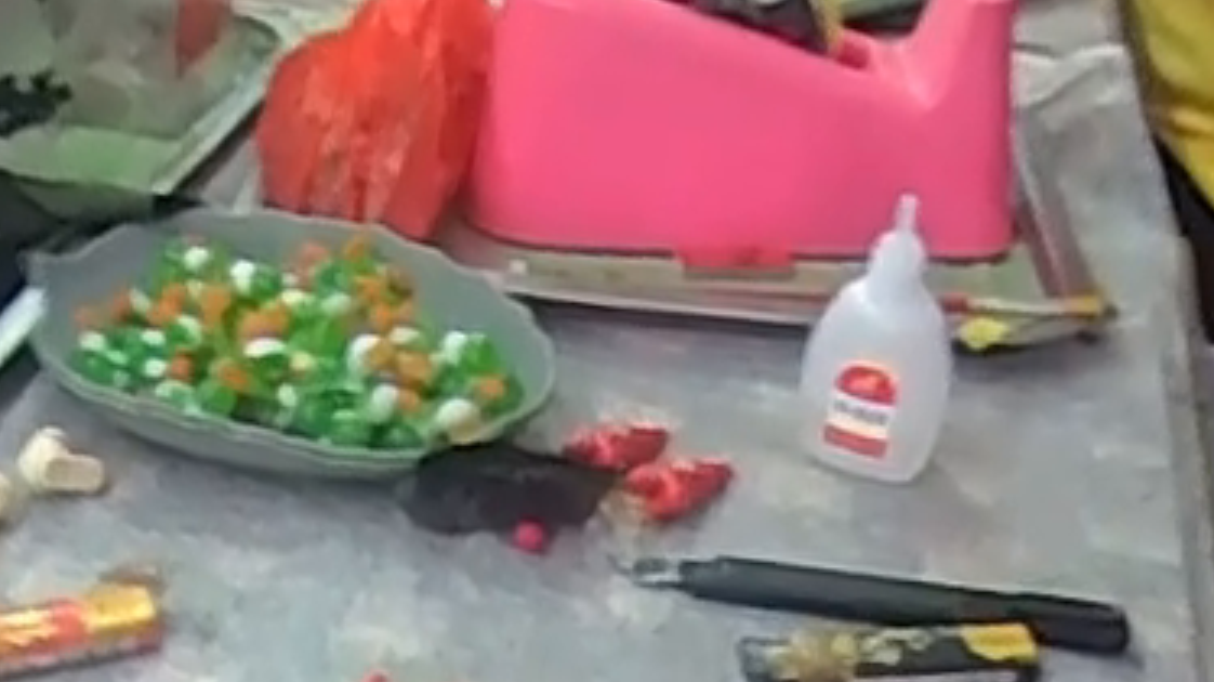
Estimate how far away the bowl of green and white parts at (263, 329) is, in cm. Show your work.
Edge pixels: (41, 309), (555, 386)
Actual span ≈ 17.0 cm
Span in pixels = √((555 − 41)² + (386 − 309)²) = 520 px
Focal length ≈ 1960 px
Depth = focal length × actual span ÷ span in pixels = 1960 × 17.0 ÷ 520 = 64.1 cm
